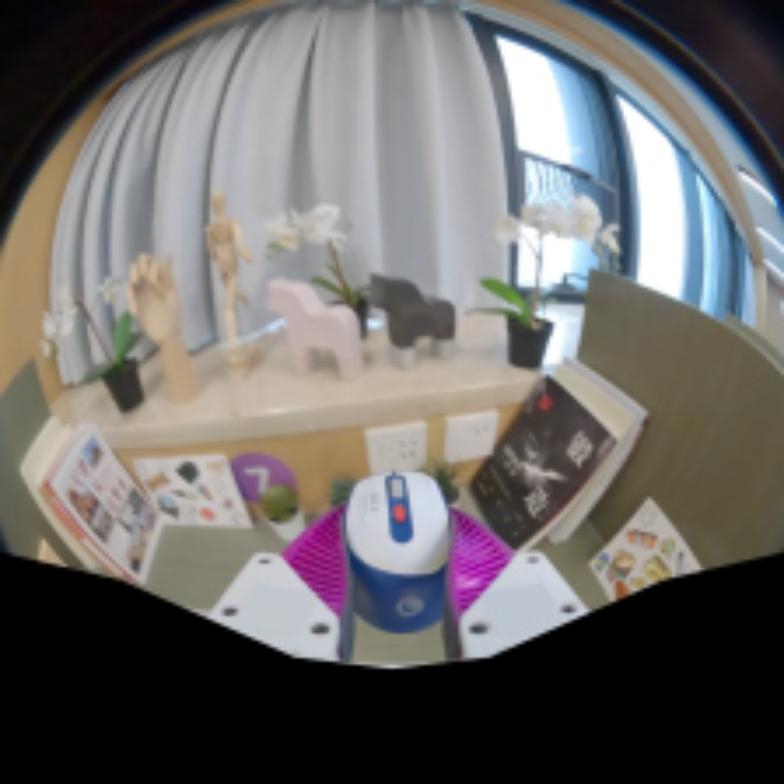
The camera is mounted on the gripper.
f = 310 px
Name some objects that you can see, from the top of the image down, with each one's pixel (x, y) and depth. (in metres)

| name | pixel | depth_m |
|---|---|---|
| white orchid plant | [582, 222] | 0.297 |
| white orchid plant | [316, 225] | 0.437 |
| wooden mannequin figure | [225, 246] | 0.421 |
| wooden hand model | [152, 295] | 0.329 |
| black horse figurine | [411, 316] | 0.447 |
| pink horse figurine | [313, 327] | 0.431 |
| white book | [621, 414] | 0.315 |
| black book | [551, 449] | 0.386 |
| purple round sign | [253, 474] | 0.430 |
| small potted cactus | [442, 474] | 0.442 |
| small potted cactus | [341, 488] | 0.430 |
| small potted cactus | [281, 509] | 0.418 |

